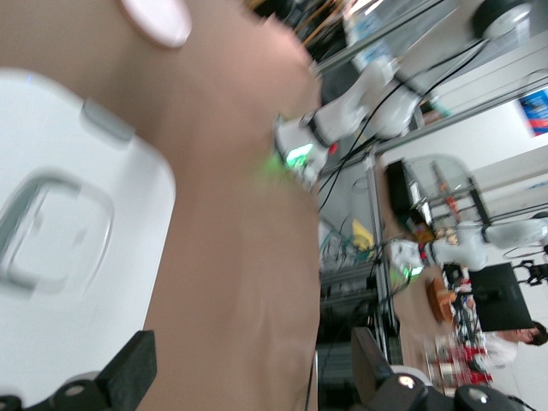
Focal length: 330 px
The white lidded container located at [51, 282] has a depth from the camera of 317 millimeters.
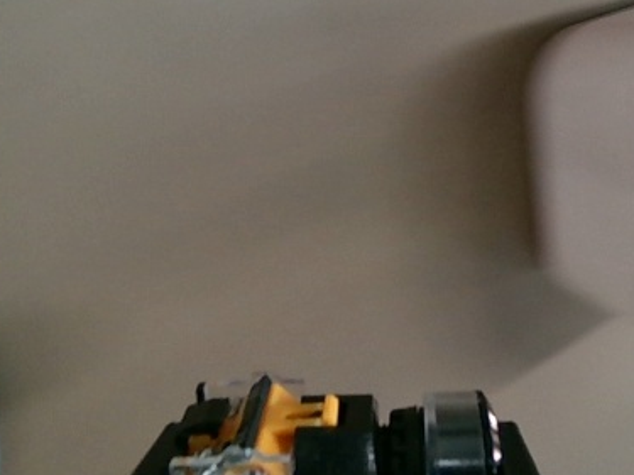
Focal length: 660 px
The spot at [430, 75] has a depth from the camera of 377 millimeters.
